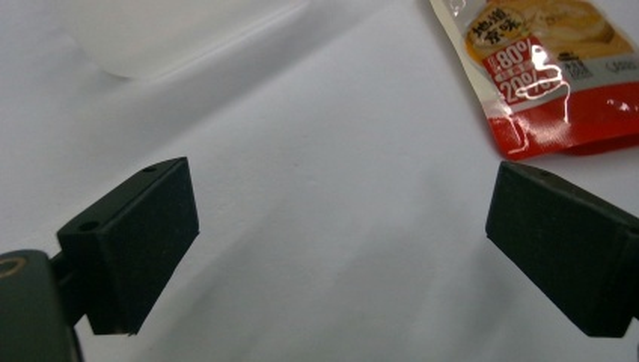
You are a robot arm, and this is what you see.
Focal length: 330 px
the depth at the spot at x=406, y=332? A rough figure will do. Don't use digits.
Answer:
Ten centimetres.
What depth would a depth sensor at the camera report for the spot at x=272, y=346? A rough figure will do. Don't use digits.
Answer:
Ten centimetres.
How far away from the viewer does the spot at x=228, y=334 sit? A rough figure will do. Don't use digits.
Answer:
Ten centimetres.
